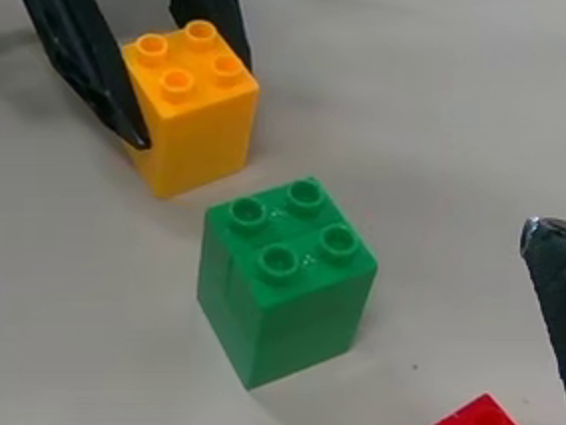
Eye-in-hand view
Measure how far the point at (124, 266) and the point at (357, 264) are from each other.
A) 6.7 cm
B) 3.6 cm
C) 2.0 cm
A) 6.7 cm

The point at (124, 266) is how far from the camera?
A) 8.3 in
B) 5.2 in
A) 8.3 in

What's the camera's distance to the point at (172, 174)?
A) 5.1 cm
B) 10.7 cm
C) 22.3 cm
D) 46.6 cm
C) 22.3 cm

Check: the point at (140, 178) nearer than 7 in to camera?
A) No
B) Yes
A) No

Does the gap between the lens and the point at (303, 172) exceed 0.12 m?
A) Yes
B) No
A) Yes

